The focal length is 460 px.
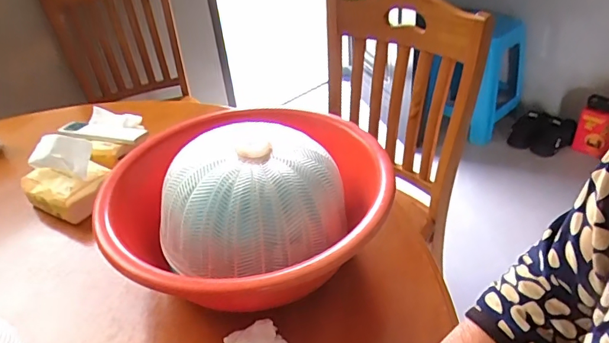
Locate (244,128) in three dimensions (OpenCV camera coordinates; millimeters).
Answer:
(-82, -60, 636)

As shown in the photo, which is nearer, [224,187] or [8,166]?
[224,187]

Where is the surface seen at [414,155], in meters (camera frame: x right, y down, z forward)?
(0.278, -0.040, 1.174)

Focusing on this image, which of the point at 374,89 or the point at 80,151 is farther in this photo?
the point at 374,89

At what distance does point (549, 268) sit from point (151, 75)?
158.0 centimetres

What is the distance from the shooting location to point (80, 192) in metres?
0.706

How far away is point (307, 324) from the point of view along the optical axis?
1.822 feet

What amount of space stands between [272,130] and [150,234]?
21.5 centimetres

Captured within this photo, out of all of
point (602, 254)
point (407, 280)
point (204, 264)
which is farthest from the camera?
point (407, 280)

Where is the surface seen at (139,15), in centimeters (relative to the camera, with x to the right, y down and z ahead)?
(-45.5, -43.1, 127.8)

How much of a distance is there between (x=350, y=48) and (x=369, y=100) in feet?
0.498

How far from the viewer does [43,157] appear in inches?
28.77

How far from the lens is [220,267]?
51.4cm

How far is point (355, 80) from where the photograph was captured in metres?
1.212

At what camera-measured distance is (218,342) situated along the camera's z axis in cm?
52.5

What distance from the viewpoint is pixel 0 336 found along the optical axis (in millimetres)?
449

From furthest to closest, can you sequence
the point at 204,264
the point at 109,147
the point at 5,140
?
the point at 5,140 > the point at 109,147 > the point at 204,264

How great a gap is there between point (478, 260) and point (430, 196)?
3.674 feet

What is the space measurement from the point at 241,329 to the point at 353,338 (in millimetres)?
138

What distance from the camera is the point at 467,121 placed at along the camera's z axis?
1.038m

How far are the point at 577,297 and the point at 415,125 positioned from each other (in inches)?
32.32

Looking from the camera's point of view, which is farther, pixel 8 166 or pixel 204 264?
pixel 8 166

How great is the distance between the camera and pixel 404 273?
59.0 centimetres
